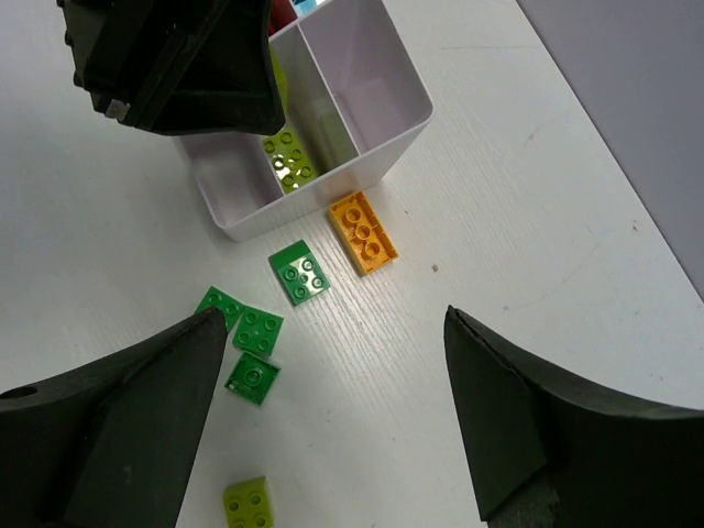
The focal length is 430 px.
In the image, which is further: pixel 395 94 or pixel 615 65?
pixel 615 65

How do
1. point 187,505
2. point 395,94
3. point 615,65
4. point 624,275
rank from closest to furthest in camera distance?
point 395,94 → point 187,505 → point 615,65 → point 624,275

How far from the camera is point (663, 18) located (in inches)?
12.70

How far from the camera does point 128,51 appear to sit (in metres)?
0.15

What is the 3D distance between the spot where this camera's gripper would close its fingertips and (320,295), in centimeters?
21.6

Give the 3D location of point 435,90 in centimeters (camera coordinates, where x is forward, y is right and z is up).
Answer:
(40.2, 7.7, 16.8)

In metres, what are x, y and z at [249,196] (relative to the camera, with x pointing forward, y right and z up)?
(0.364, -0.087, 0.062)

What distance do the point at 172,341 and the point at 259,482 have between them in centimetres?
26.5

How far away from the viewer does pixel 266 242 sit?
0.36 meters

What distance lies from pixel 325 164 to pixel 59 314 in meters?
0.24

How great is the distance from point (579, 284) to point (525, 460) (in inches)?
14.27

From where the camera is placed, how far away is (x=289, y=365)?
353 mm

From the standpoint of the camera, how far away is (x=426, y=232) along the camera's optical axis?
0.38 metres

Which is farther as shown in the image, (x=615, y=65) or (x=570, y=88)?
(x=570, y=88)

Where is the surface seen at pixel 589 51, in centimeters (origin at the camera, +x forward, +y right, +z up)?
(38.7, 21.5, 19.9)

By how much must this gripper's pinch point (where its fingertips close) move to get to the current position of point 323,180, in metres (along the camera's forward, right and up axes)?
(0.126, -0.012, 0.074)

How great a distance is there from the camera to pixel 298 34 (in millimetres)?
270

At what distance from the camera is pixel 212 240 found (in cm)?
35.8

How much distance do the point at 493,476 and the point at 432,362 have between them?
27.3 cm

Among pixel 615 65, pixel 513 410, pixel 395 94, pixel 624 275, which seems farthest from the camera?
pixel 624 275

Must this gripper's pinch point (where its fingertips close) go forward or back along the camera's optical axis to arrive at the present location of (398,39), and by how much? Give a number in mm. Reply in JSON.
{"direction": "forward", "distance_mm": 104}

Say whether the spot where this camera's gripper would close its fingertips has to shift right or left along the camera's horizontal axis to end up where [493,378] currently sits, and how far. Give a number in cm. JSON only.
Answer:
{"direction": "right", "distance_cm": 3.9}

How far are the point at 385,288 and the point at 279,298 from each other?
3.54 inches

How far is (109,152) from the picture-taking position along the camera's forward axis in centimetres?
35.5

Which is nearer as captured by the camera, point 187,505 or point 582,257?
point 187,505

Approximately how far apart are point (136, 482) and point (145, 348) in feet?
0.10

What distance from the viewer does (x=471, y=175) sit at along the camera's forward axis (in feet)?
1.30
